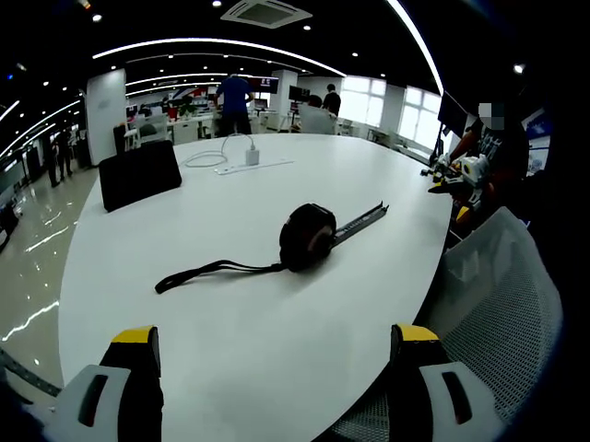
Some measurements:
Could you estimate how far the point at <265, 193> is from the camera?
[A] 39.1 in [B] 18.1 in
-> [B] 18.1 in
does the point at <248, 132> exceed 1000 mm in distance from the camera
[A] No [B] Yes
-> [B] Yes
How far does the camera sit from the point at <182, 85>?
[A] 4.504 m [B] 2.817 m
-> [A] 4.504 m
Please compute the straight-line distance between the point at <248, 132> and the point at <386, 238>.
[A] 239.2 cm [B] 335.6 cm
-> [B] 335.6 cm
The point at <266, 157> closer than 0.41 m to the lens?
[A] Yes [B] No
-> [B] No
